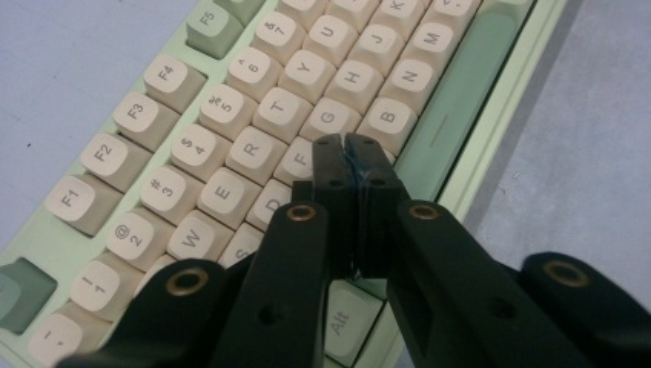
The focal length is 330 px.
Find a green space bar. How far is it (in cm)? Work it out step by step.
Location: (452, 98)
Edge pixels: (436, 90), (478, 110)
Size in pixels = √((478 − 436)² + (110 − 90)²) = 47 px
Physical size ≈ 1.6 cm
Distance from the camera = focal length × physical size / size in pixels = 330 × 1.6 / 47 = 11.2 cm
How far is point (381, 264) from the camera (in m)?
0.087
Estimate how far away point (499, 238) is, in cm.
12.9
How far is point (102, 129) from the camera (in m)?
0.131
